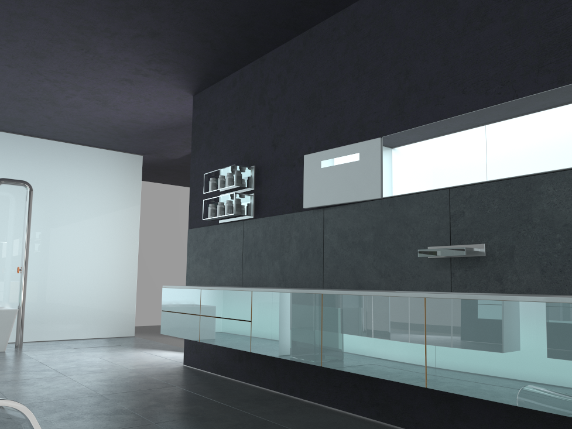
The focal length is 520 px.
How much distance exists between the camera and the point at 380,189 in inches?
175

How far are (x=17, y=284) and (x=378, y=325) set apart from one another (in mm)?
8070

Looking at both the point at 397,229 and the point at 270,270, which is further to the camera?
the point at 270,270

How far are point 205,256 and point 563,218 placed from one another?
178 inches

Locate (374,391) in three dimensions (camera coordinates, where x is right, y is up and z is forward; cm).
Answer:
(74, -149, 432)

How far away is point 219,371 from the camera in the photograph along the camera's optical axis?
6.28m

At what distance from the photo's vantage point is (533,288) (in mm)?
3332

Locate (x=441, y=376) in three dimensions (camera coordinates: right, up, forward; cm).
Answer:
(90, -94, 297)

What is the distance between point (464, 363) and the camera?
286 centimetres

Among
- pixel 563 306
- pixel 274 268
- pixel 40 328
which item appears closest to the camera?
pixel 563 306

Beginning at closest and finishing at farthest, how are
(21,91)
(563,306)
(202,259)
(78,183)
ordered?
1. (563,306)
2. (202,259)
3. (21,91)
4. (78,183)

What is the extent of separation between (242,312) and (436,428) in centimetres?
187

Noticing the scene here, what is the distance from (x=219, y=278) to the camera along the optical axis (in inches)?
254

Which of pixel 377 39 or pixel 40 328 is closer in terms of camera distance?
pixel 377 39

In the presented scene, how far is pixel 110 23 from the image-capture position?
545cm

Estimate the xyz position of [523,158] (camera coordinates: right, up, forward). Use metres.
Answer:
(1.58, 0.37, 3.45)

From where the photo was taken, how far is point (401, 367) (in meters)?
3.20

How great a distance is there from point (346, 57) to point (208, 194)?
2.78 meters

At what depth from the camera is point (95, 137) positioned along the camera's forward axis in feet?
31.9

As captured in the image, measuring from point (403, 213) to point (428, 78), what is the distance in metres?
1.10

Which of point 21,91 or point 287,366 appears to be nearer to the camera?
point 287,366

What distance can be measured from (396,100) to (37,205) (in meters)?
7.67

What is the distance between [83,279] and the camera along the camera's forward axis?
10.0 metres
